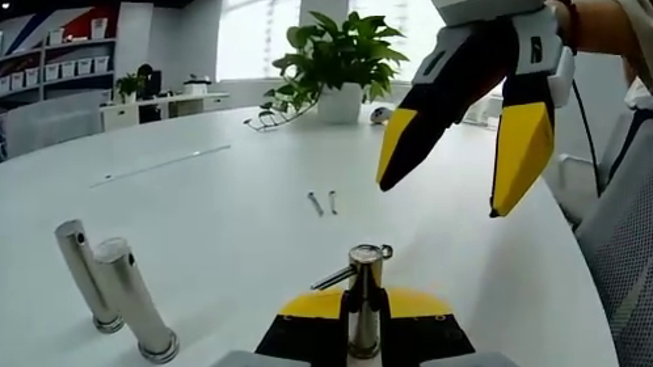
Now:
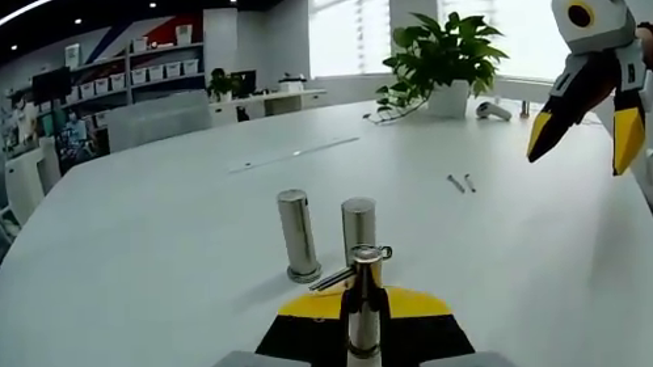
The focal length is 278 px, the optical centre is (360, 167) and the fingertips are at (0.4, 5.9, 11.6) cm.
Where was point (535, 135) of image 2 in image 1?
[392, 143]
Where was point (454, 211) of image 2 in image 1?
[308, 237]
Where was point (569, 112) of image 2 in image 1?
[445, 108]
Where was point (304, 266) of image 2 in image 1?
[104, 315]
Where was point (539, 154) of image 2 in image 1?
[402, 170]
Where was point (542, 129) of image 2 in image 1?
[402, 133]
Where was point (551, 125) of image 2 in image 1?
[417, 127]
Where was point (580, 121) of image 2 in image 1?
[460, 120]
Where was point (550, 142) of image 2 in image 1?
[418, 152]
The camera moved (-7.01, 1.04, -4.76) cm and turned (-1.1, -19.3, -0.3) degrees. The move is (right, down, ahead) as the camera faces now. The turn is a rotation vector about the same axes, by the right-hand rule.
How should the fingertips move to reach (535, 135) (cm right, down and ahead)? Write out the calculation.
Match in image 1: (392, 143)
Lens distortion: too large to triangulate
Depth by eye ≈ 20.9 cm
Right of the camera ≈ 15.5 cm
Down from the camera ≈ -2.9 cm
From the fingertips = (right, down, depth) − fingertips = (15.5, -2.9, 20.9) − (0.4, 5.9, 11.6) = (15.1, -8.8, 9.3) cm
Between the fingers? no
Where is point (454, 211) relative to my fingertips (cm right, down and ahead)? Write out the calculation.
Match in image 1: (308, 237)
Lens distortion: too large to triangulate
Depth by eye ≈ 27.6 cm
Right of the camera ≈ 9.8 cm
Down from the camera ≈ 4.6 cm
From the fingertips = (right, down, depth) − fingertips = (9.8, 4.6, 27.6) − (0.4, 5.9, 11.6) = (9.4, -1.3, 16.0) cm
Between the fingers? no
